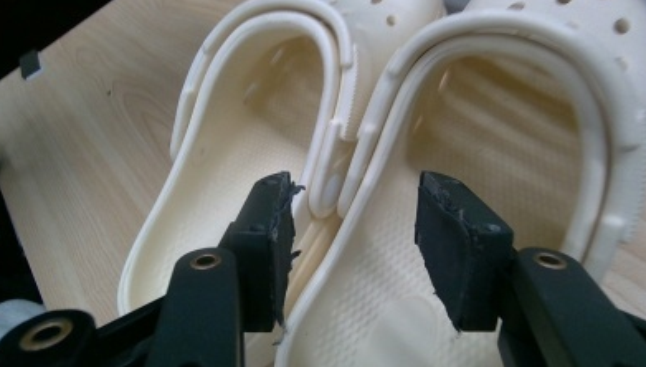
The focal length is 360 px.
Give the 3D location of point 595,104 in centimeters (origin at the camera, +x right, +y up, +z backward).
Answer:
(7.6, 2.2, -9.9)

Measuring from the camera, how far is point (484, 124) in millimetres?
211

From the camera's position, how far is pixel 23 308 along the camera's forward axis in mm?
239

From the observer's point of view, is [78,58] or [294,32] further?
[78,58]

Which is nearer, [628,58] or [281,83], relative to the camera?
[628,58]

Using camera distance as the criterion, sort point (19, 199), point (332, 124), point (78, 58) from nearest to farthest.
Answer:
point (332, 124), point (19, 199), point (78, 58)

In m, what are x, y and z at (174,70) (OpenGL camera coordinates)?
(-0.132, 0.101, -0.319)

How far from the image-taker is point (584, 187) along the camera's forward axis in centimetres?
10.5

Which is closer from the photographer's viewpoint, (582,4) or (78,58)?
(582,4)

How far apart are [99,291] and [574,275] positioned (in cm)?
24.8

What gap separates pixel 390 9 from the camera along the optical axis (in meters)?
0.186

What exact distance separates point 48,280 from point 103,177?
0.078 meters

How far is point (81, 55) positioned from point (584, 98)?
44.1cm

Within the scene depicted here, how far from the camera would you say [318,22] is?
0.464 ft

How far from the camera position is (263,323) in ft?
0.250

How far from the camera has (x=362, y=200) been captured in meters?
0.141

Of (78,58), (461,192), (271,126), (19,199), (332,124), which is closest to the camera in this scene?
(461,192)

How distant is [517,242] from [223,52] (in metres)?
0.167

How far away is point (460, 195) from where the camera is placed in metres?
0.087

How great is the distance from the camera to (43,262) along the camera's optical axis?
0.248 meters

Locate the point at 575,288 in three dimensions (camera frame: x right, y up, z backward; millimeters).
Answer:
(44, -18, -61)

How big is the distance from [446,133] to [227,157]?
5.17 inches

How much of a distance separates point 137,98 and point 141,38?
0.090m
